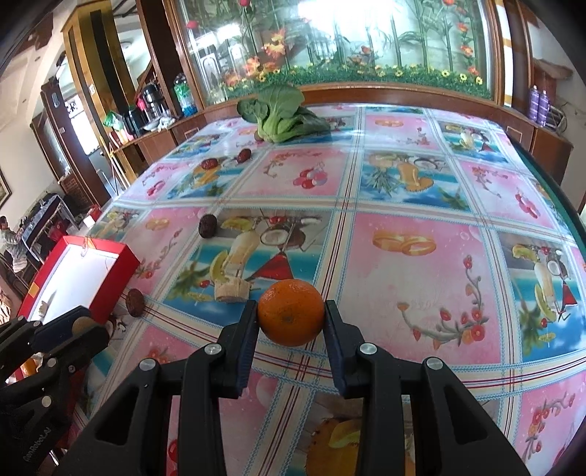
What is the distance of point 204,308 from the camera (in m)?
0.161

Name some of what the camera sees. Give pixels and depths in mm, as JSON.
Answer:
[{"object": "tablecloth", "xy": [421, 278], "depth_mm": 140}, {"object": "orange", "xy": [291, 312], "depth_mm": 103}]

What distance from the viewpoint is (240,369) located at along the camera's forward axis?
7.4 cm

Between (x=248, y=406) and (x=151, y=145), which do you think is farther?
(x=151, y=145)

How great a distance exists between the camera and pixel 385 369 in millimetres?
65

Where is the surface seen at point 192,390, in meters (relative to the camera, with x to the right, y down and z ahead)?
(-0.031, 0.045, 0.056)

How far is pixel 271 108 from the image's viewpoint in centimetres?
32.1

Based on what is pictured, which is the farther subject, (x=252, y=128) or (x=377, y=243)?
(x=252, y=128)

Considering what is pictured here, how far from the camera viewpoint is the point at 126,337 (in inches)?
5.94

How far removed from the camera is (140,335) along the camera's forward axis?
15.1 cm

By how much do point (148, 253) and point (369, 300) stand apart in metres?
0.235

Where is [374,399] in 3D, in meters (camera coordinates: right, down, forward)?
(0.025, 0.045, 0.052)

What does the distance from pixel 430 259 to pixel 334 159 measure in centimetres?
18.7

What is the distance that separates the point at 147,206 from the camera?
31.1cm

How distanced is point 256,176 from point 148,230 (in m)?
0.165

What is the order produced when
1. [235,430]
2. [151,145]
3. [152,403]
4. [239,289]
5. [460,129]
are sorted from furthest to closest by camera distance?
[151,145] → [460,129] → [239,289] → [235,430] → [152,403]

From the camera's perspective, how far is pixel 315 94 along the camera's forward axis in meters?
0.957

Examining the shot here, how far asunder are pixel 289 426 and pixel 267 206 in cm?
19.8
